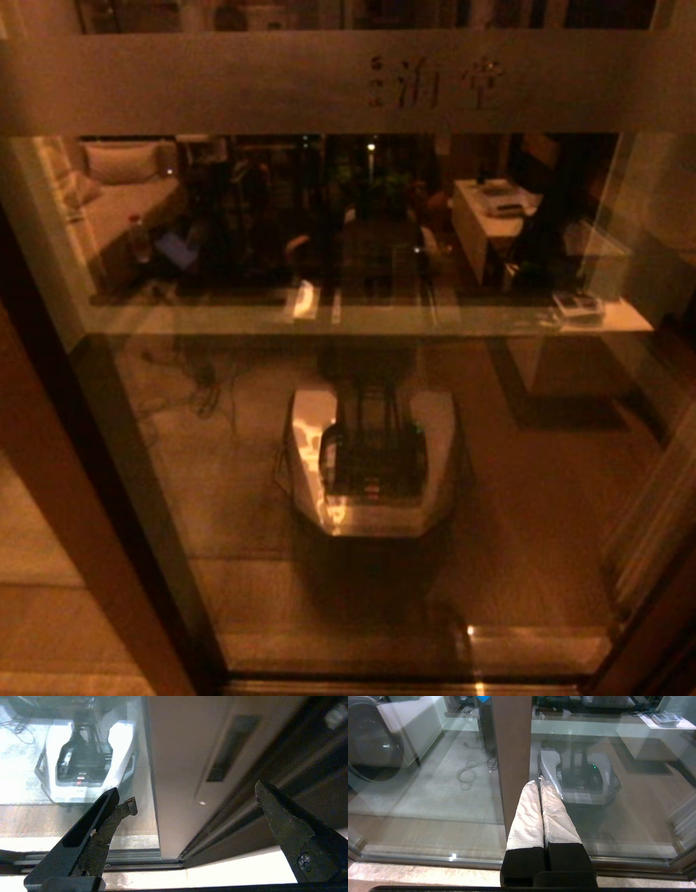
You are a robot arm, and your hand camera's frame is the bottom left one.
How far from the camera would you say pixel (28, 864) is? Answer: 39.2in
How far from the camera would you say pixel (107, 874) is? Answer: 40.2in
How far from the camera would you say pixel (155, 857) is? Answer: 41.1in
